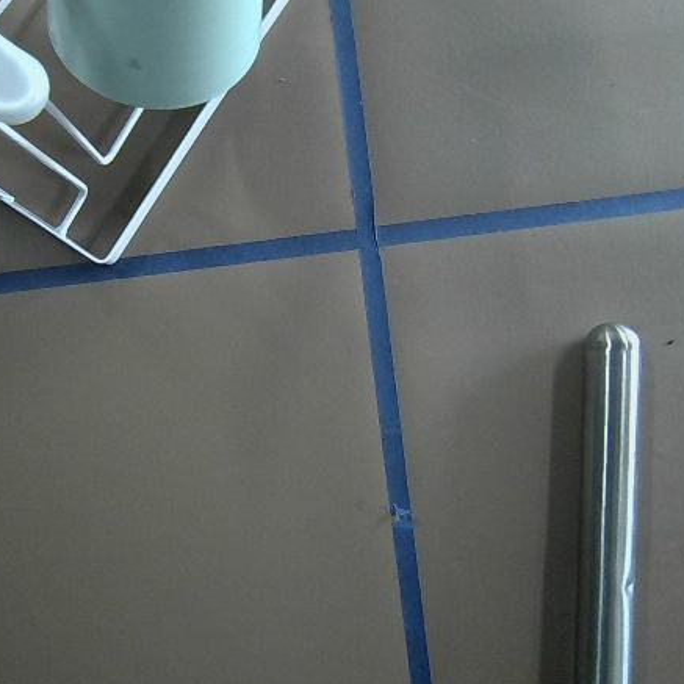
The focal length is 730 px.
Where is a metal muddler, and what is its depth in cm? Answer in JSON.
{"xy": [608, 572], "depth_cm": 33.5}
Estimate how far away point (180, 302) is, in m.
0.345
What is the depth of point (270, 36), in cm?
34.1
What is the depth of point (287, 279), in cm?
34.4
